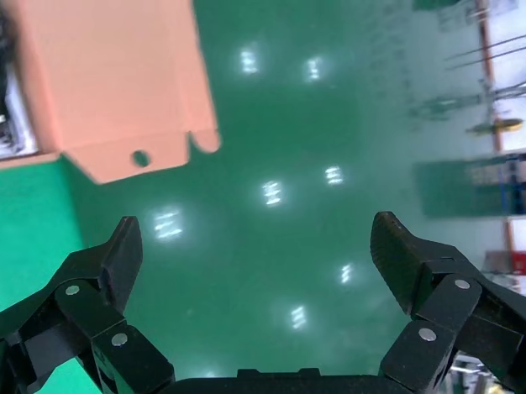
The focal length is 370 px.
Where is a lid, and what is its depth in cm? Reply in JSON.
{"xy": [109, 75], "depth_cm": 42.7}
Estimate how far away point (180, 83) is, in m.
0.496
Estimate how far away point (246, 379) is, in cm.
7.0
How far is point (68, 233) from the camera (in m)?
0.436
